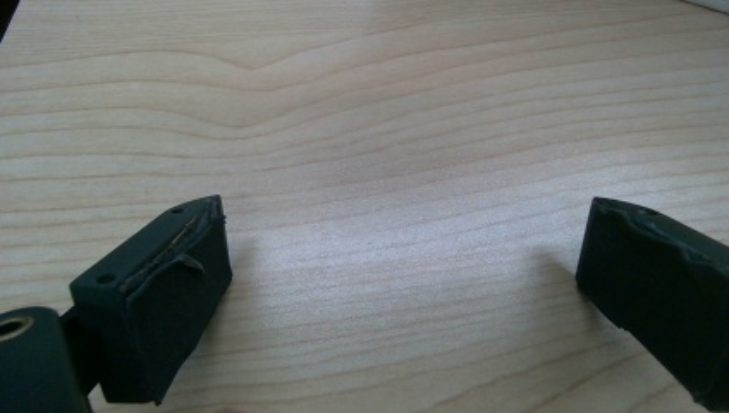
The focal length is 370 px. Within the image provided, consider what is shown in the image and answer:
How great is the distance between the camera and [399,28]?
134 millimetres

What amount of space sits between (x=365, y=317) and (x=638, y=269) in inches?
2.30

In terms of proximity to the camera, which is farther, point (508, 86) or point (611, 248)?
point (508, 86)

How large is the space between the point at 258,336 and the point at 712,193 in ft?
0.427

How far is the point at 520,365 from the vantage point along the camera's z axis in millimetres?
86

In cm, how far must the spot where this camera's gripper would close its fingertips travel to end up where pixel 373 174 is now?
1.9

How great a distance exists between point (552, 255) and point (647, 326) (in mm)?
30

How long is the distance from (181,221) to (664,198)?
0.410 ft

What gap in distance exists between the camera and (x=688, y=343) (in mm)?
63

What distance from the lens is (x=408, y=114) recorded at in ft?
0.386

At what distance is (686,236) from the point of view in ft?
0.220

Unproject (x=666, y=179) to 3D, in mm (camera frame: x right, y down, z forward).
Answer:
(87, -8, 107)

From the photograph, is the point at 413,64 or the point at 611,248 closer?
the point at 611,248

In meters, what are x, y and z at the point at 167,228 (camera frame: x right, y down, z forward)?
(-0.037, 0.004, 0.071)

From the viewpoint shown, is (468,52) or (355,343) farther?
(468,52)

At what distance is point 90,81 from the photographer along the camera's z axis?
0.125 meters

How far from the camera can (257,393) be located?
0.085m

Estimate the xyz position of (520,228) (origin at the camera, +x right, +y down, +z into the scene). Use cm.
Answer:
(4.2, 0.6, 10.1)

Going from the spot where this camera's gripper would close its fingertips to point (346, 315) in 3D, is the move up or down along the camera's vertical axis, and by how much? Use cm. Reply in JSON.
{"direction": "down", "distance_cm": 1.9}

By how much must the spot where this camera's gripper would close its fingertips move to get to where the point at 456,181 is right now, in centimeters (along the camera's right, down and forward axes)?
(1.7, -1.5, -0.6)

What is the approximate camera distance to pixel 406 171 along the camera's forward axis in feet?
0.358

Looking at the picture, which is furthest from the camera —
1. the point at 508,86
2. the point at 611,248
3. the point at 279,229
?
the point at 508,86

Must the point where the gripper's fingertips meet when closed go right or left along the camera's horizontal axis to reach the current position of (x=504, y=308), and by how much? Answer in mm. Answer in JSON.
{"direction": "right", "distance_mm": 25}

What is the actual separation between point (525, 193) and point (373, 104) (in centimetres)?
5.3

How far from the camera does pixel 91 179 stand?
109 millimetres

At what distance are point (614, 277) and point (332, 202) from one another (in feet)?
0.226

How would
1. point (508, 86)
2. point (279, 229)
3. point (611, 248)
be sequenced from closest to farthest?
1. point (611, 248)
2. point (279, 229)
3. point (508, 86)
